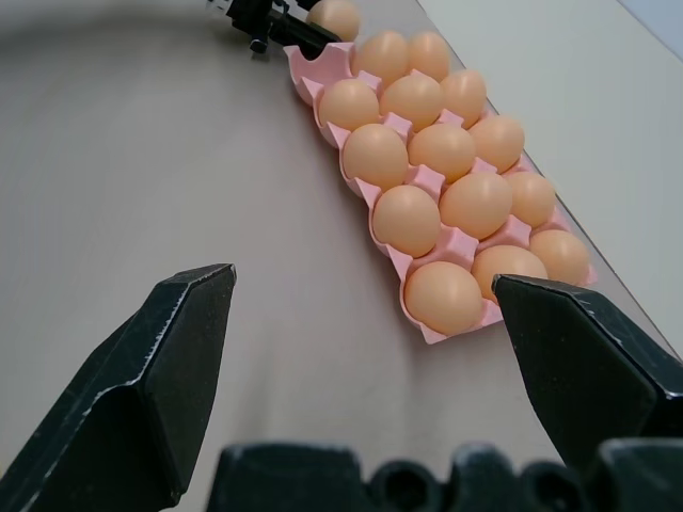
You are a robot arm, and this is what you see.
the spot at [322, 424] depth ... 20 cm
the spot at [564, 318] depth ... 7 cm
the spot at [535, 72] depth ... 44 cm
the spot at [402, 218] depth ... 23 cm
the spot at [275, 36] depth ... 31 cm
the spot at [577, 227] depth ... 33 cm
